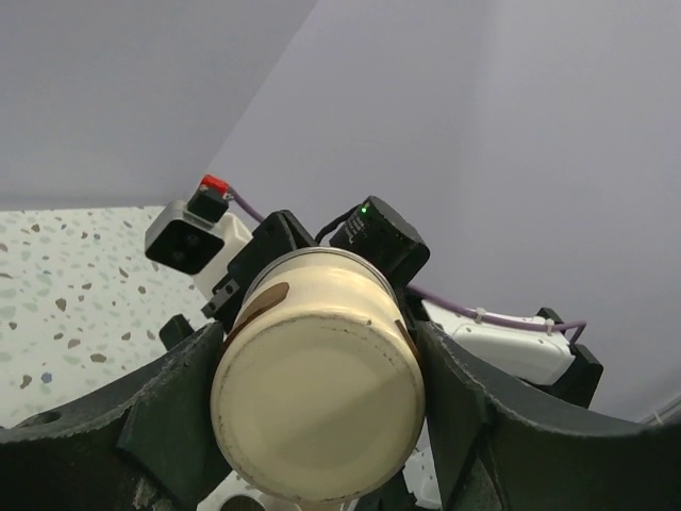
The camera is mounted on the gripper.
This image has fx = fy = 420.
**Question:** How far from the camera would you say the cup at (319, 379) is? A rough figure will do. Say it as you would aloud.
**Answer:** eleven centimetres

**Question:** How far back is pixel (71, 213) relative to pixel (540, 367), as seen by the camera? A rough figure will do. Say it as you would aloud.
**Answer:** thirty-one centimetres

**Question:** Which one's nearer, pixel (616, 197) or pixel (352, 100)?
**Answer:** pixel (616, 197)

**Question:** Find the depth of pixel (288, 372). A rough figure will do. Say it as you would aloud.
**Answer:** eleven centimetres

**Question:** depth check: pixel (349, 99) beyond pixel (115, 458)? Yes or no?
**Answer:** yes

**Question:** How far does pixel (71, 213) sit from the cup at (319, 379)? A rough figure will do. Say it as you would aloud.
**Answer:** eighty-one centimetres

